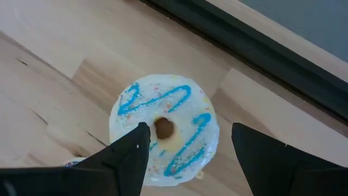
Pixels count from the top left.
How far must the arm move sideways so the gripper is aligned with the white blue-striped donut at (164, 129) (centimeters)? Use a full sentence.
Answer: The lateral move that lines the hand up with the white blue-striped donut at (164, 129) is 1.8cm to the left.
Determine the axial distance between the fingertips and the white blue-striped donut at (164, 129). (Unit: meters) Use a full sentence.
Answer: Projected onto the approach axis, the distance from the fingertips to the white blue-striped donut at (164, 129) comes to 0.016m.
